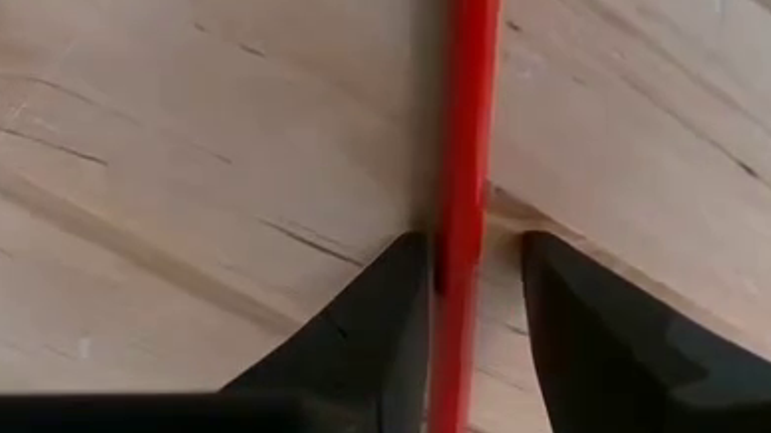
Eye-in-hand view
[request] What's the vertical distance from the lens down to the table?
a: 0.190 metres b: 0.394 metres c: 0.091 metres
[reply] c: 0.091 metres
